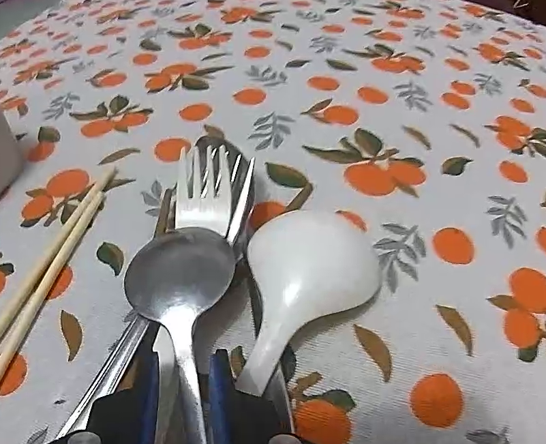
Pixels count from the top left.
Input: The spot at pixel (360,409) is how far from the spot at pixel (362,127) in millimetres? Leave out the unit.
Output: 164
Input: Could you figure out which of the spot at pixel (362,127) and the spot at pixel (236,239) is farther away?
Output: spot at pixel (362,127)
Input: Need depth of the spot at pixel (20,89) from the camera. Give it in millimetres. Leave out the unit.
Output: 318
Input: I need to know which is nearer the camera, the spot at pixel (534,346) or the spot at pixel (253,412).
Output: spot at pixel (253,412)
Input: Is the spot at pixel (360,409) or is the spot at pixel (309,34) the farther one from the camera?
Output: spot at pixel (309,34)
